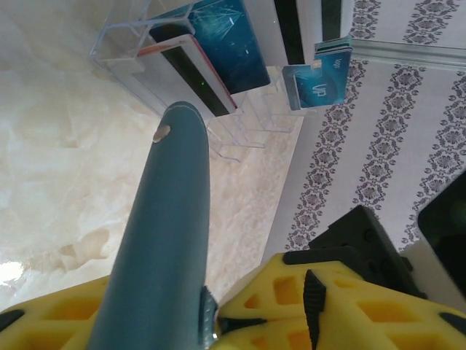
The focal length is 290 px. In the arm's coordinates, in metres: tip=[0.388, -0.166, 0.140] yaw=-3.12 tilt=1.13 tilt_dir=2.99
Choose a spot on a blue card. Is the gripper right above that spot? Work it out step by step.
Blue card: pixel (223, 34)
Spot straight below the gripper: (1, 184)
Offset right in the image: about 0.114 m
Offset up in the image: about 0.055 m
Image right, in the arm's axes = (cos(yaw), sin(yaw)) = (cos(-3.12), sin(-3.12)) = (-1.000, -0.022)
Image up, in the arm's axes = (-sin(yaw), cos(yaw)) = (0.022, -1.000)
Move = offset right * image right + offset up * image up = 0.114 * (-1.000, -0.022) + 0.055 * (0.022, -1.000) = (-0.113, -0.058) m
Goal = tip + move = (0.388, -0.166) + (-0.113, -0.058) = (0.275, -0.224) m
Length of the move = sqrt((-0.113)^2 + (-0.058)^2) = 0.127 m
Lined up (within 0.02 m)? 0.127 >= 0.02, so no
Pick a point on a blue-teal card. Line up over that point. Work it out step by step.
Blue-teal card: pixel (314, 85)
Spot straight below the gripper: (1, 184)
Offset right in the image: about 0.223 m
Offset up in the image: about -0.001 m
Image right, in the arm's axes = (cos(yaw), sin(yaw)) = (cos(-3.12), sin(-3.12)) = (-1.000, -0.022)
Image up, in the arm's axes = (-sin(yaw), cos(yaw)) = (0.022, -1.000)
Move = offset right * image right + offset up * image up = 0.223 * (-1.000, -0.022) + (-0.001) * (0.022, -1.000) = (-0.223, -0.004) m
Goal = tip + move = (0.388, -0.166) + (-0.223, -0.004) = (0.165, -0.170) m
Length of the move = sqrt((-0.223)^2 + (-0.004)^2) = 0.223 m
Lined up to begin with (within 0.02 m)? 0.223 >= 0.02, so no
